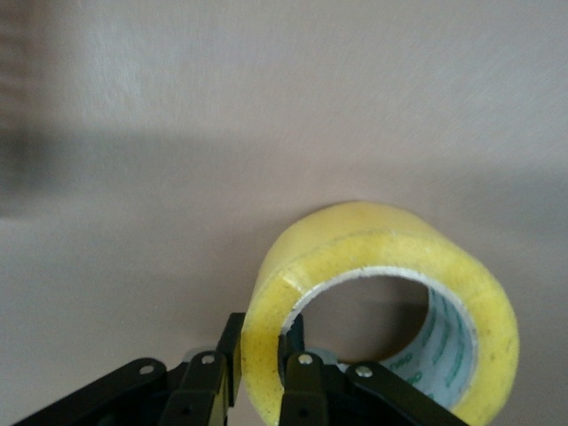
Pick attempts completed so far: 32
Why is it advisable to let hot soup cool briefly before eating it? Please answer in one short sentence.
Allowing it to cool helps to prevent burns to the mouth and tongue.
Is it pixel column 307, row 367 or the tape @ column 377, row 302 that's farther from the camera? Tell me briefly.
The tape @ column 377, row 302, I'd say.
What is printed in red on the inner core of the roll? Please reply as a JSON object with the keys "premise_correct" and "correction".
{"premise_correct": false, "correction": "The printing on the inner core is green or teal, not red."}
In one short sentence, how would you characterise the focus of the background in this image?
The background appears soft and blurred, particularly towards the upper left.
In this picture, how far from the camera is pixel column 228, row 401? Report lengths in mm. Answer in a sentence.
It's roughly 129 mm from the lens.
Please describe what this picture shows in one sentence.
A black gripper is holding a roll of yellow tape by its rim against a plain greyish surface.
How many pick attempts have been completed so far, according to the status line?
32 pick attempts
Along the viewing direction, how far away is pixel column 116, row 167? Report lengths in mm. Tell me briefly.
172 mm, roughly.
